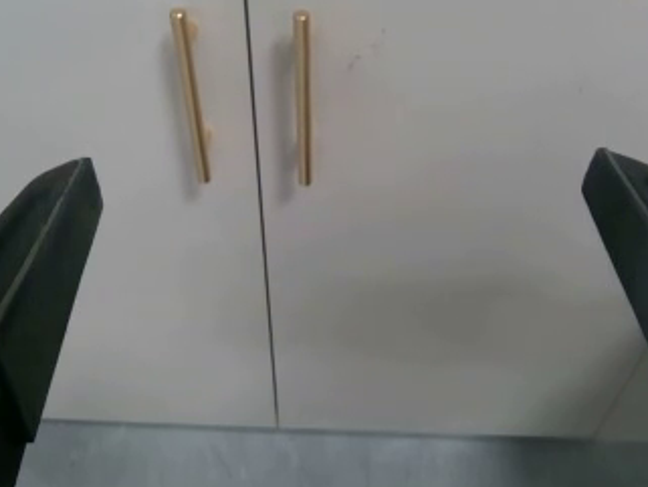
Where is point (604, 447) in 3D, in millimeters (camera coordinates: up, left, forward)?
(-270, -373, 908)

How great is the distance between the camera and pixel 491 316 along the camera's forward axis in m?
0.655

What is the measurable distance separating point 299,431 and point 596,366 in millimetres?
388

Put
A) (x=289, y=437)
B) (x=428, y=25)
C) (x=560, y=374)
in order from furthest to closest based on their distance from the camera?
(x=289, y=437) > (x=560, y=374) > (x=428, y=25)

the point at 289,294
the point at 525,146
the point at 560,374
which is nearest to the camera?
the point at 525,146

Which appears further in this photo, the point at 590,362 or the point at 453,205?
the point at 590,362

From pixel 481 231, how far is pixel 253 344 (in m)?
0.258

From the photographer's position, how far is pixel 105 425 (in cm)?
89.9

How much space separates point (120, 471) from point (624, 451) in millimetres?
667

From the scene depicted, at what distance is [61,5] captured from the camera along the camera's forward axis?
0.397 metres

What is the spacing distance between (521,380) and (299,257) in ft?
1.059

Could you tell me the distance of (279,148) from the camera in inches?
19.21

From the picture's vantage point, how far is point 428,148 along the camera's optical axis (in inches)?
19.41

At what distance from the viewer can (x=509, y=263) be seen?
595 mm

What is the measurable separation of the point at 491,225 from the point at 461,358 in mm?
203

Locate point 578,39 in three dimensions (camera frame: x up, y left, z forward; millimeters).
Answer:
(133, -166, 428)

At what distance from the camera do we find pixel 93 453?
87.9 cm

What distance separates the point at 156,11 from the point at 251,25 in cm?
6.0

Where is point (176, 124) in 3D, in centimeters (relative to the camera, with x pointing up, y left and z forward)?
(8.6, 10.6, 46.9)

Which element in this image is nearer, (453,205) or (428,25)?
(428,25)

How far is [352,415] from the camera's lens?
79.0cm

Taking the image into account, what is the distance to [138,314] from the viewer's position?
2.080 feet

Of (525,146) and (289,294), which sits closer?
(525,146)
